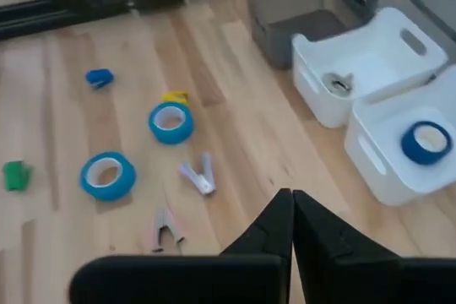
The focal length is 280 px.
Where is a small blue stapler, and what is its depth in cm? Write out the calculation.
Pixel: (100, 79)
Edges: (87, 83), (110, 72)
Apparent size = sqrt((110 - 87)^2 + (83 - 72)^2) = 25 px
Physical size ≈ 3.9 cm
Depth = focal length * physical size / apparent size = 280 * 3.9 / 25 = 43.7 cm
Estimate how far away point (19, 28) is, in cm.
50.0
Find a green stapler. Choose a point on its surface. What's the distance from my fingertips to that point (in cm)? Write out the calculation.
Where the fingertips would meet: pixel (293, 199), depth ≈ 10.9 cm
Green stapler: pixel (13, 174), depth ≈ 35.6 cm
Ahead = object depth - fingertip depth = 35.6 - 10.9 = 24.7 cm
Right of the fingertips ≈ -34.2 cm
Down from the fingertips ≈ 1.0 cm
Distance = sqrt(ahead^2 + right^2 + down^2) = sqrt(24.7^2 + (-34.2)^2 + 1.0^2) = 42.2 cm
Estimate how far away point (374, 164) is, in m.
0.336
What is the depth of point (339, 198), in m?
0.370
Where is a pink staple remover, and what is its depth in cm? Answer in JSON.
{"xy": [167, 224], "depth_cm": 33.4}
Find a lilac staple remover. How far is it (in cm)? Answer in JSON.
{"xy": [198, 176], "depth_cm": 36.4}
